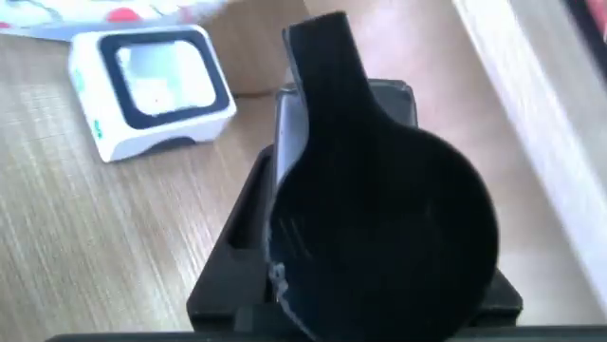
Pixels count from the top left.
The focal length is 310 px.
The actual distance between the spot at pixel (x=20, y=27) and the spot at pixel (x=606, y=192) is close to 41.4 cm.
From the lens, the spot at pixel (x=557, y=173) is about 17.0 cm away.
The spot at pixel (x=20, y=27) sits 24.8 cm from the camera.
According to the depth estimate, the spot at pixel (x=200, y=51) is 27.7 cm from the camera.
